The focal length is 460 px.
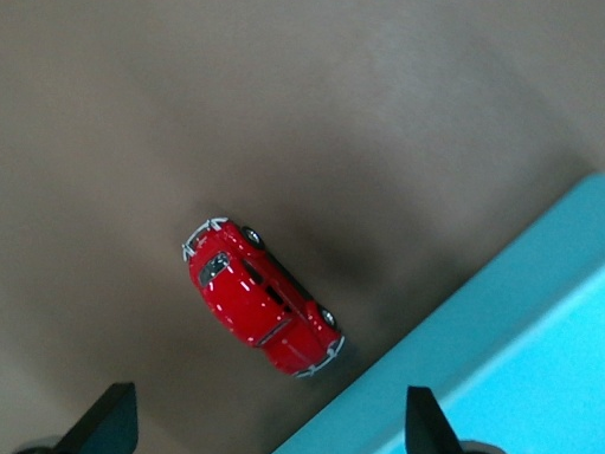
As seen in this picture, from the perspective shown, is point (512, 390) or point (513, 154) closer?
point (513, 154)

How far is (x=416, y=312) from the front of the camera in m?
0.283

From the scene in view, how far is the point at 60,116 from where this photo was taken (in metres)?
0.282

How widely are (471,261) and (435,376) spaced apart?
0.088m

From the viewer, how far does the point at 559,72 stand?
0.794 ft

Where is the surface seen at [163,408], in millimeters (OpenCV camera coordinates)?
(-97, 128, 320)

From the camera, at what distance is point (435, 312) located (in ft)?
0.907

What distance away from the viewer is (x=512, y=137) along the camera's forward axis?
0.828 ft

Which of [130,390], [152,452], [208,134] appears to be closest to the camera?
[130,390]

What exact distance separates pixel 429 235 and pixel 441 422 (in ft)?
0.526

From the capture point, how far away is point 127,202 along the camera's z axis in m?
0.290

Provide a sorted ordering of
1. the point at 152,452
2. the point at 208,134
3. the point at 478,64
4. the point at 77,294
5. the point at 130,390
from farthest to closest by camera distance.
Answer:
the point at 152,452
the point at 77,294
the point at 208,134
the point at 478,64
the point at 130,390

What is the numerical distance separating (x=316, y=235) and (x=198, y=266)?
7.3cm

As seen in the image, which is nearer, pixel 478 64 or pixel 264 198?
pixel 478 64

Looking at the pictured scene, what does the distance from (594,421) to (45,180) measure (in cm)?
38.0

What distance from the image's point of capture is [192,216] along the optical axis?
0.940 feet

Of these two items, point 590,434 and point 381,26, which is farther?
point 590,434

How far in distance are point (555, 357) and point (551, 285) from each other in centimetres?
11.3

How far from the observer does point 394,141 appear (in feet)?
0.856

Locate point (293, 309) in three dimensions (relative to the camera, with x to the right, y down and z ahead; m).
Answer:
(-0.005, 0.047, 0.264)

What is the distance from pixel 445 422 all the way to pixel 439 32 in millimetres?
203

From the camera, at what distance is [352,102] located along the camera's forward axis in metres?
0.259

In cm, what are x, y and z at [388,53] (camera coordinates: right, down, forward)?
(4.7, -9.5, 25.1)
